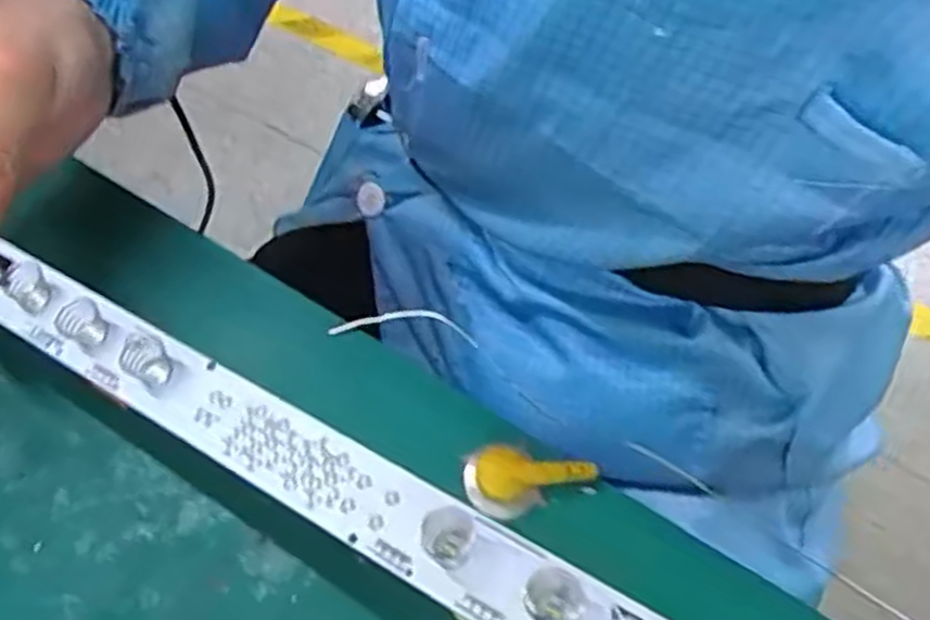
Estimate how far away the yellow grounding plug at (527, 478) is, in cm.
27.4
